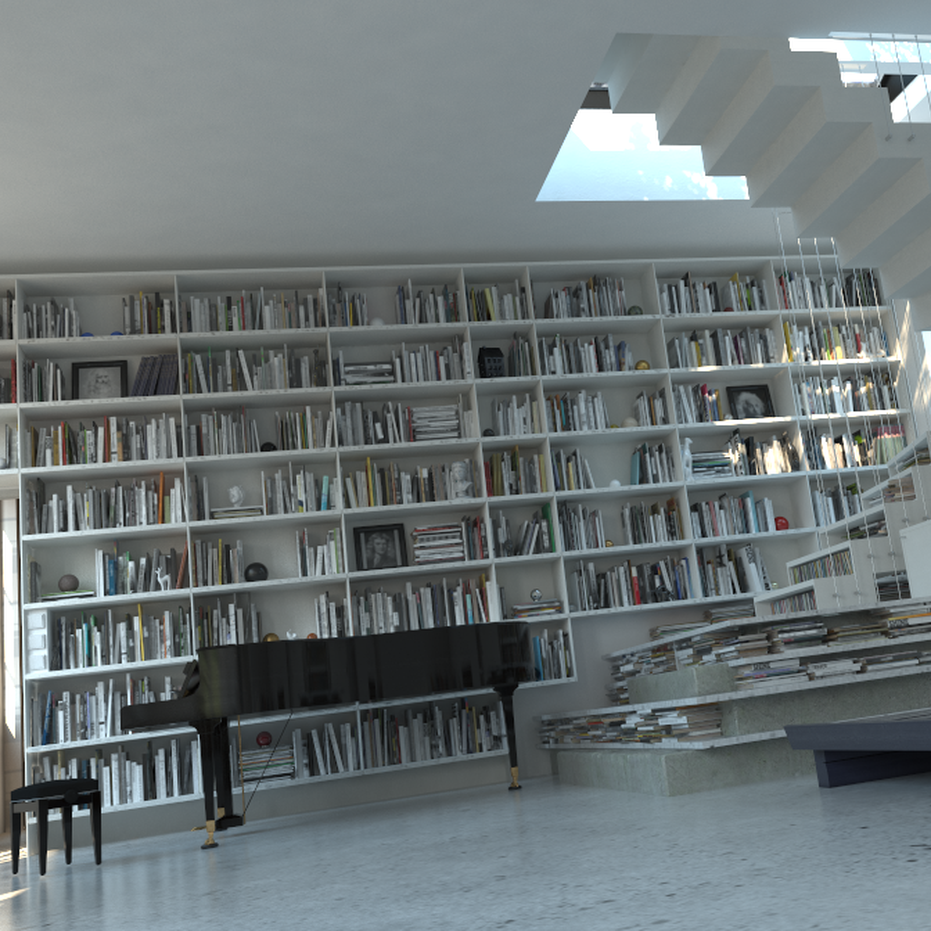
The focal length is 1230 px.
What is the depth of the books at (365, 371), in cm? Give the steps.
Opposite edges: (344, 369), (392, 370)
Physical span: about 29.4 cm
Span in pixels = sqrt((392 - 344)^2 + (370 - 369)^2) = 48 px
Distance from the camera = focal length * physical span / span in pixels = 1230 * 29.4 / 48 = 753.4 cm
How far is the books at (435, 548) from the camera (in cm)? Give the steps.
Opposite edges: (413, 548), (464, 548)
Physical span: about 30.4 cm
Span in pixels = 464 - 413 = 51 px
Distance from the camera = focal length * physical span / span in pixels = 1230 * 30.4 / 51 = 733.2 cm
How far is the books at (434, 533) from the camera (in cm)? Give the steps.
Opposite edges: (413, 533), (461, 534)
Physical span: about 29.0 cm
Span in pixels = sqrt((461 - 413)^2 + (534 - 533)^2) = 48 px
Distance from the camera = focal length * physical span / span in pixels = 1230 * 29.0 / 48 = 743.1 cm
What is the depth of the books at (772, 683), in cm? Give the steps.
Opposite edges: (736, 687), (808, 679)
Physical span: about 32.1 cm
Span in pixels = sqrt((808 - 736)^2 + (687 - 679)^2) = 72 px
Distance from the camera = focal length * physical span / span in pixels = 1230 * 32.1 / 72 = 548.4 cm
